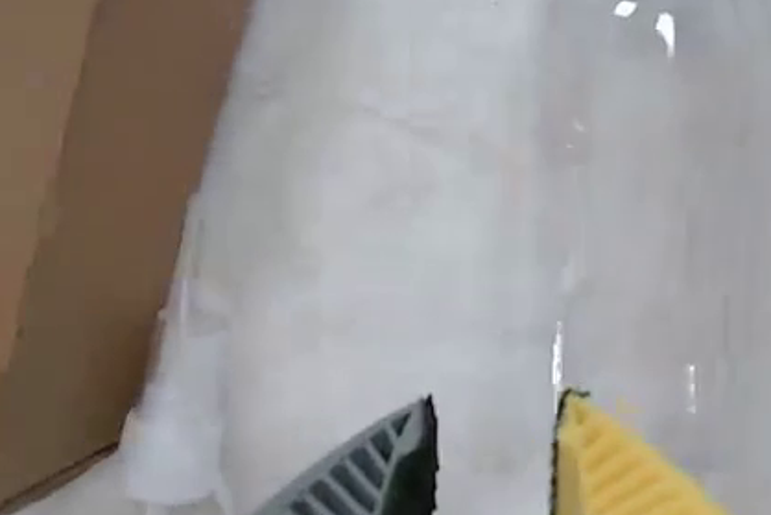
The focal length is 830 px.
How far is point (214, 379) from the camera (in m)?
0.21
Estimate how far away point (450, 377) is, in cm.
20.0
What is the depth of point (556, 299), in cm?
19.3
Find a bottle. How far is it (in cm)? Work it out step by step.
Location: (642, 47)
Edges: (546, 166), (741, 160)
Size in pixels = √((741 - 546)² + (166 - 160)²) = 195 px
Physical size ≈ 4.3 cm
Distance from the camera = focal length · physical size / size in pixels = 830 · 4.3 / 195 = 18.3 cm
